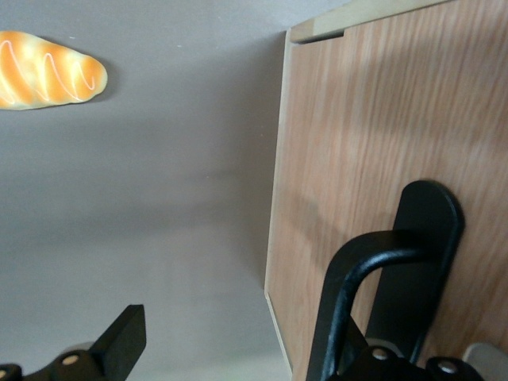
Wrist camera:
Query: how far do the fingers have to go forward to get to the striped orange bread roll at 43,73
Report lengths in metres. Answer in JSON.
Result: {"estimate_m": 0.126}
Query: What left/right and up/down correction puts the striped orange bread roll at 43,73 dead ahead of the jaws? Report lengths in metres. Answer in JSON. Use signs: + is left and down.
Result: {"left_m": 0.171, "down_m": -0.139}
